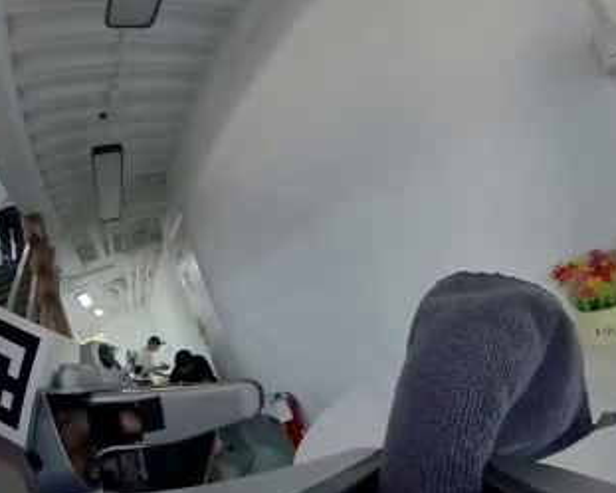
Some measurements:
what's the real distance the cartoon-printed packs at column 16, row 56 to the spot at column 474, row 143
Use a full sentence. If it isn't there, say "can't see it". can't see it
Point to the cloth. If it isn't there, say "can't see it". column 480, row 379
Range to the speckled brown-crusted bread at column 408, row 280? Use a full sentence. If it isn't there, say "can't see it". can't see it
